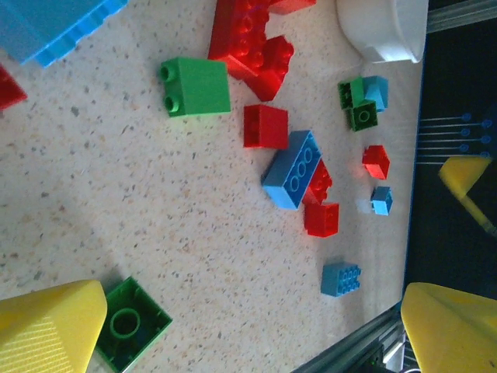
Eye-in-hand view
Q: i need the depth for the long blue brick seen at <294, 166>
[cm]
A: 25.0
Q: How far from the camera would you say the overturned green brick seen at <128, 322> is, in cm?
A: 14.6
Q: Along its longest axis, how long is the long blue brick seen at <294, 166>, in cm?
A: 6.8
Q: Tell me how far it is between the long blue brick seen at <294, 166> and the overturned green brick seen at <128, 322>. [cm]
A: 16.4
